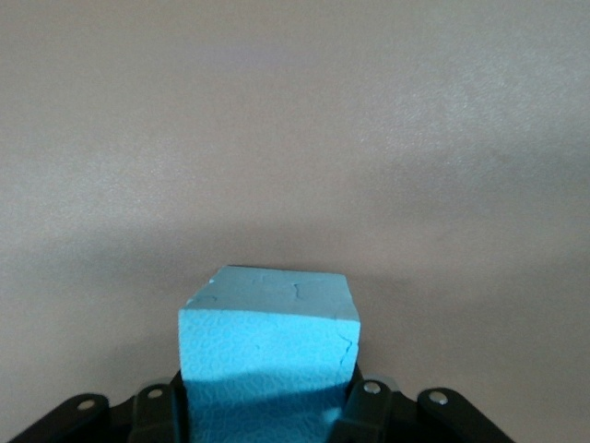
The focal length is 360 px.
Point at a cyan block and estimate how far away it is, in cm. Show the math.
Pixel: (269, 336)
Edges: (180, 354), (357, 354)
Apparent size = 357 - 180 = 177 px
Physical size ≈ 5.8 cm
Depth = focal length * physical size / apparent size = 360 * 5.8 / 177 = 11.8 cm
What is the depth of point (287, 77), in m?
0.16
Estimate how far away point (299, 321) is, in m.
0.12
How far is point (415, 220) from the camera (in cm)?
16.6
